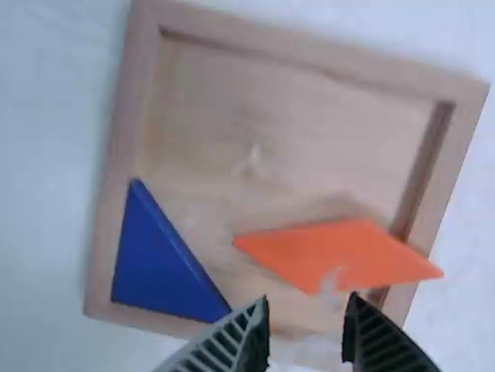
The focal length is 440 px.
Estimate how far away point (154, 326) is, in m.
0.17
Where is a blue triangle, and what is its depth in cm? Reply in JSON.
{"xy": [156, 255], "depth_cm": 16.4}
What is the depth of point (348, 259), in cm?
16.5
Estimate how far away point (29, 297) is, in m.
0.18
